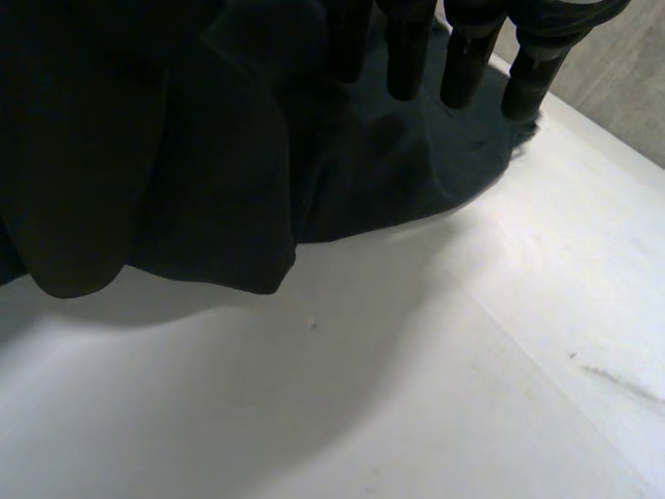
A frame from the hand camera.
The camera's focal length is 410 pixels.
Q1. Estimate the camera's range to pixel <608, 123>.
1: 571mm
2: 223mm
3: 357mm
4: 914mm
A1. 1

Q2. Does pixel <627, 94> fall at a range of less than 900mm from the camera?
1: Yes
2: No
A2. 1

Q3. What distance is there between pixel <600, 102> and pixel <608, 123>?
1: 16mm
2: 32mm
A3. 2

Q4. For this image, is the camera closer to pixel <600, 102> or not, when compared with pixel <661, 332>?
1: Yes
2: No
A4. 2

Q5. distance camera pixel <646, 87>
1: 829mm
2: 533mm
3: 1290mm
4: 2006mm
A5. 2

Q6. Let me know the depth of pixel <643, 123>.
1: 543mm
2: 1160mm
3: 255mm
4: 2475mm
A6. 1

